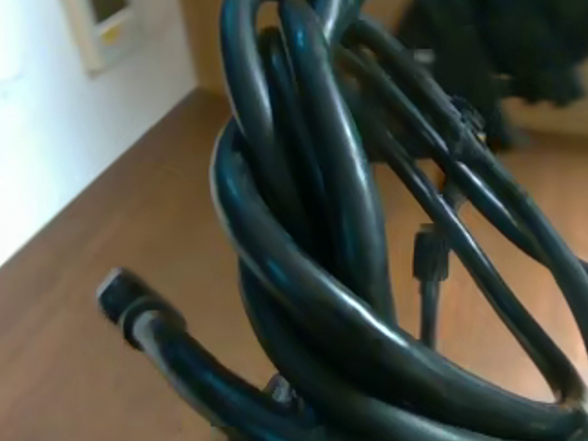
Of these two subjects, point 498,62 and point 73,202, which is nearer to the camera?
point 498,62

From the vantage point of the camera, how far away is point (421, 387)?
0.229ft

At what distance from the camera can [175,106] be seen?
1.005 m

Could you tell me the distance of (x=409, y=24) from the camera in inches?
8.34

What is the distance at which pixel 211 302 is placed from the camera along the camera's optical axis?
0.648m

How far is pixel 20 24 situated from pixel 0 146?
0.140m

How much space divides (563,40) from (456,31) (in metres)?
0.040

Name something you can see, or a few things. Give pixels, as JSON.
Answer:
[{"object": "stubby connector", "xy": [126, 298]}, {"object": "small plug", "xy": [431, 264]}]

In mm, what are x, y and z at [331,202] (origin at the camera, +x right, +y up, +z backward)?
(5, 3, -81)

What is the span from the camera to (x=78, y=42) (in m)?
0.779

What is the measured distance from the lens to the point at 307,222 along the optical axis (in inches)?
3.24

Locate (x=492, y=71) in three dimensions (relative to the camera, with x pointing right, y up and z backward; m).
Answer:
(0.071, 0.053, -0.202)

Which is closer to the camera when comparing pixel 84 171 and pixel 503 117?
pixel 503 117

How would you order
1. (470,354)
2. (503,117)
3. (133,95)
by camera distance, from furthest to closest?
(133,95), (470,354), (503,117)

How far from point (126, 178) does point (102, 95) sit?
119mm

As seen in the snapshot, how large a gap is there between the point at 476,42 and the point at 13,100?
25.12 inches

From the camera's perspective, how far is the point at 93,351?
2.013ft

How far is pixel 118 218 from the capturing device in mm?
782
